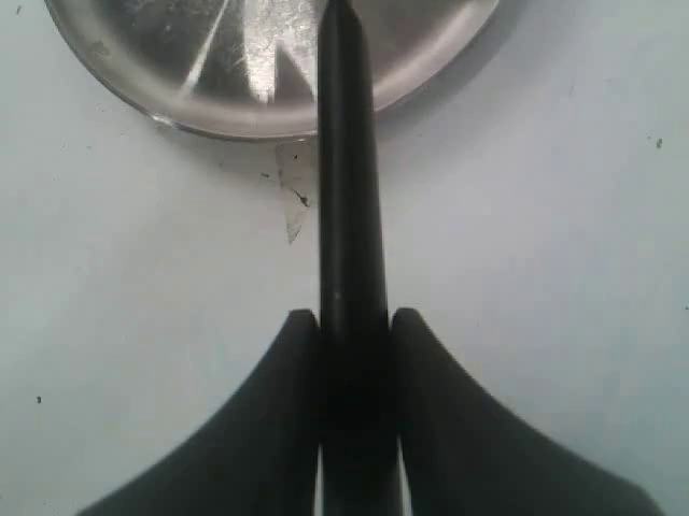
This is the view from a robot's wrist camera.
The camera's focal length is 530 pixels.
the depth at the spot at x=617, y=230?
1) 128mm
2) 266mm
2

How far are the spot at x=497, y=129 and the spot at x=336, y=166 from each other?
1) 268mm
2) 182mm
2

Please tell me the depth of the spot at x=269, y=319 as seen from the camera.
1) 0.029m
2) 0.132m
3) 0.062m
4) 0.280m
4

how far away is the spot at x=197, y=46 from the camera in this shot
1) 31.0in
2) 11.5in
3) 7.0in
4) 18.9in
2

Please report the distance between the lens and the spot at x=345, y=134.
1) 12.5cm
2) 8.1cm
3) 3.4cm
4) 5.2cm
1

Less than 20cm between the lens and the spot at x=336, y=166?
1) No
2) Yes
2

